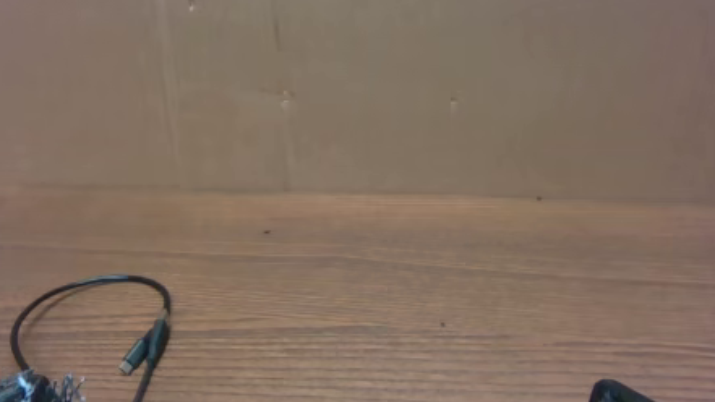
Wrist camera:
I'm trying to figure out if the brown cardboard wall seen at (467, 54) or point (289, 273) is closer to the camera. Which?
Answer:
Point (289, 273)
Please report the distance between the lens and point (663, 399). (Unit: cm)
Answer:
33.2 cm
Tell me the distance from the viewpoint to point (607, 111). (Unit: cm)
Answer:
56.9 cm
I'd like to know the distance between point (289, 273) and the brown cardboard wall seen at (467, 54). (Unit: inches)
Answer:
11.7 in
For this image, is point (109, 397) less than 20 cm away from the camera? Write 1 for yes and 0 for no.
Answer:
0
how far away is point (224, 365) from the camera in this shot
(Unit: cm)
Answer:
36.7 cm
